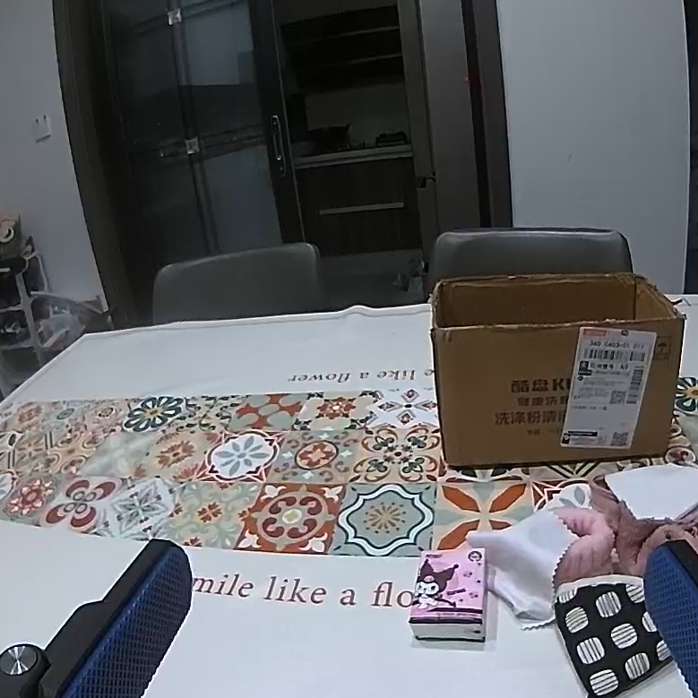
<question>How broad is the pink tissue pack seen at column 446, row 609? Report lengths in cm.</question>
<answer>approx. 5.1 cm</answer>
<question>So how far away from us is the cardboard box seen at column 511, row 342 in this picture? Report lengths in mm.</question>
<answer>approx. 475 mm</answer>
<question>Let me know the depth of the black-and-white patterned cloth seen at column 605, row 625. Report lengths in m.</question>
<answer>approx. 0.328 m</answer>
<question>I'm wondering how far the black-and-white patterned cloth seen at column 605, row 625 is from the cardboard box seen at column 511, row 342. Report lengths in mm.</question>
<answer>approx. 250 mm</answer>
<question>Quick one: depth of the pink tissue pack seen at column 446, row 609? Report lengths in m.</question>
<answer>approx. 0.366 m</answer>
